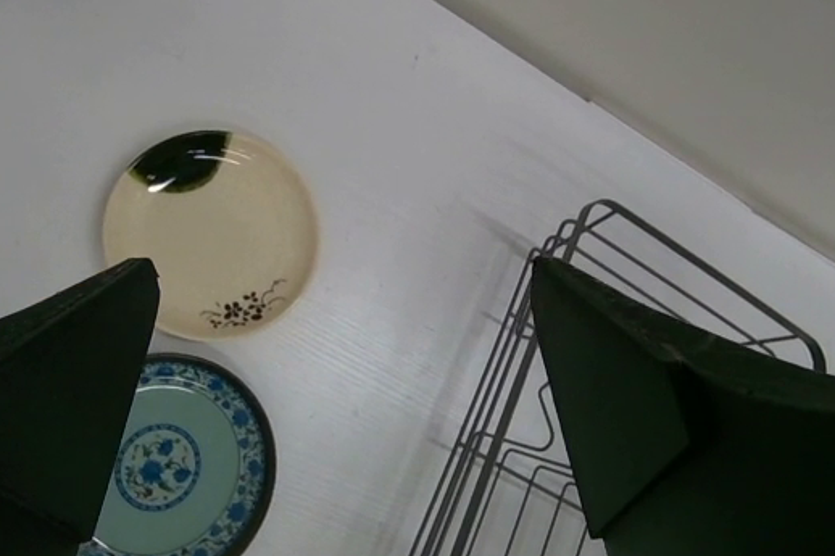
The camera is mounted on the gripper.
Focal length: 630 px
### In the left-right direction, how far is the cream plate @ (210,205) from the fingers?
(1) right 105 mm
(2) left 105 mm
(2)

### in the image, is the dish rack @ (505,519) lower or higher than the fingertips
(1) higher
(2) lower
(2)

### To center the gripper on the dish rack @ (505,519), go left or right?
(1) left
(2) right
(2)

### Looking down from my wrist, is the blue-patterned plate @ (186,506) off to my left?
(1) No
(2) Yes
(2)

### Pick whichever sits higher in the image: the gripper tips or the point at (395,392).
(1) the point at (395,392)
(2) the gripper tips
(2)

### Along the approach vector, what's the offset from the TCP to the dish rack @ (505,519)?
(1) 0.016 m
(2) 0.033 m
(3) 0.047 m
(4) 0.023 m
(2)

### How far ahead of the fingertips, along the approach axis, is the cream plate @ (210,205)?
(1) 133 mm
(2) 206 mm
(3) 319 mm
(2)

